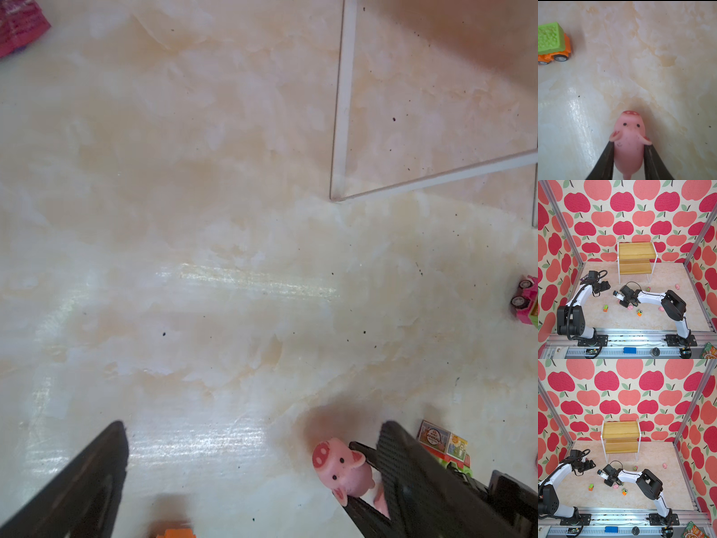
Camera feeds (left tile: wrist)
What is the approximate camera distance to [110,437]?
83 millimetres

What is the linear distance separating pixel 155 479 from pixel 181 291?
113 mm

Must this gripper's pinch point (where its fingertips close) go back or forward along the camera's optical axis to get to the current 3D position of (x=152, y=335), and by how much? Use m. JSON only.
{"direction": "forward", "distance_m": 0.091}

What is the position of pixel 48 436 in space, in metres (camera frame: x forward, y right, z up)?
(0.164, -0.123, -0.087)

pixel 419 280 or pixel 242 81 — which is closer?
pixel 242 81

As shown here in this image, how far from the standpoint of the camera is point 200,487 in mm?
204

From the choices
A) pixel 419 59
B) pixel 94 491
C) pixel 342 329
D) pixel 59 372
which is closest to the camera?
pixel 94 491

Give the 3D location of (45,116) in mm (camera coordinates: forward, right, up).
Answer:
(155, -121, 77)

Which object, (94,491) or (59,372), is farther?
(59,372)

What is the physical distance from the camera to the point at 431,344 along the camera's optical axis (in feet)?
0.976

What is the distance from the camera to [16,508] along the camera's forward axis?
0.523ft

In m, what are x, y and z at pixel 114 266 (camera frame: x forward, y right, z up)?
(0.174, -0.092, 0.002)

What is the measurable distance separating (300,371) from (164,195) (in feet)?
0.507

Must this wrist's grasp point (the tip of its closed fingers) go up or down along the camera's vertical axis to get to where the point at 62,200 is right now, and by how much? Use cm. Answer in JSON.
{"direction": "up", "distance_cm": 8.4}

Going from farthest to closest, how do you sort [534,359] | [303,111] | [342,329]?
[534,359] > [342,329] > [303,111]

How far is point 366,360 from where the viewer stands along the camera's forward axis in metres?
0.263

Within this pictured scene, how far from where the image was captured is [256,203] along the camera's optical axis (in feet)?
0.695

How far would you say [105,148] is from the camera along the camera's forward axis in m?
0.169

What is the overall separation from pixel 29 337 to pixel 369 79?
293 millimetres

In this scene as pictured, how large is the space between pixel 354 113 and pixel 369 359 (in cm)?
19.3

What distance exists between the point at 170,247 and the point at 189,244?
0.040ft

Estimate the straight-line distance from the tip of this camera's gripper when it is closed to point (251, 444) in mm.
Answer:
143

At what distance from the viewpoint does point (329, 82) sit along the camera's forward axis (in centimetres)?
23.3

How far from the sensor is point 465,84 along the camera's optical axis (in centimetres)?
30.1

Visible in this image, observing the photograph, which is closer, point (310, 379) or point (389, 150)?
point (310, 379)

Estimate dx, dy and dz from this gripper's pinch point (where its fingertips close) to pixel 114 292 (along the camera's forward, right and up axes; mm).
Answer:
(80, -87, 36)

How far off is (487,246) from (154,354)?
341 millimetres
